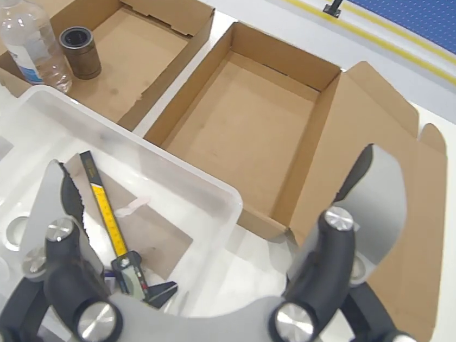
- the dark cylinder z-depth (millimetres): 424
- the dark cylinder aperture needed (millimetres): 48
